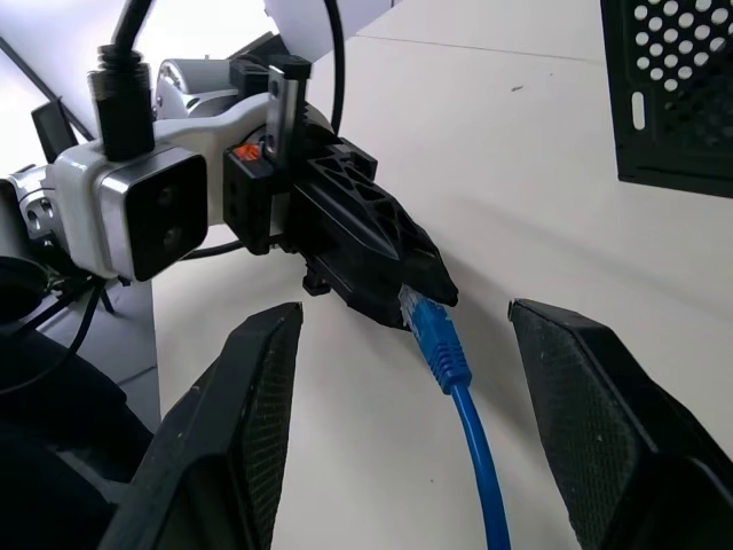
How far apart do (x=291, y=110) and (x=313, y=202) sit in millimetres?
32

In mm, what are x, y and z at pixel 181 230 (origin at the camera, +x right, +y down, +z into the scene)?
(-65, -16, 163)

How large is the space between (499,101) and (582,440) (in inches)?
12.99

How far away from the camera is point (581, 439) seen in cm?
7.1

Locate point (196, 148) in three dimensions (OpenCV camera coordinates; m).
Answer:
(-0.063, -0.048, 0.172)

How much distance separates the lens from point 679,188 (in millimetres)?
226

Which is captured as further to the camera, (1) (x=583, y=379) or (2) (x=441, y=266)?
(2) (x=441, y=266)

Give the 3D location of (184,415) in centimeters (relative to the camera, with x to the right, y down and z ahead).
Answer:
(-2.5, 2.0, 6.4)

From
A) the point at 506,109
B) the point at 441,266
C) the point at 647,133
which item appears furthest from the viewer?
the point at 506,109

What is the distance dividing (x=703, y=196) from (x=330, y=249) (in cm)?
18.6

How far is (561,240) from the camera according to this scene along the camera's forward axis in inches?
9.24

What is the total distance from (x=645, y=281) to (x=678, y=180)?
0.064m

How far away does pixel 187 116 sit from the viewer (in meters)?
0.199

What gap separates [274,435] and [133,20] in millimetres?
132

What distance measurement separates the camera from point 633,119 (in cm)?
21.8

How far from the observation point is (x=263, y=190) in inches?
6.53

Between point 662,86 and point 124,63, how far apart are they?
21.4 centimetres

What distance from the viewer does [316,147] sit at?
182 millimetres

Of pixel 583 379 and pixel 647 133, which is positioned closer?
pixel 583 379

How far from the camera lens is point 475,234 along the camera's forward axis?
0.862 ft

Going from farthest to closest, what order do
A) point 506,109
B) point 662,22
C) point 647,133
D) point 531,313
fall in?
point 506,109 > point 647,133 > point 662,22 > point 531,313

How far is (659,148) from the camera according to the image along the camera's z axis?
22.0 cm

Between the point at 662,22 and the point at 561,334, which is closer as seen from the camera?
the point at 561,334
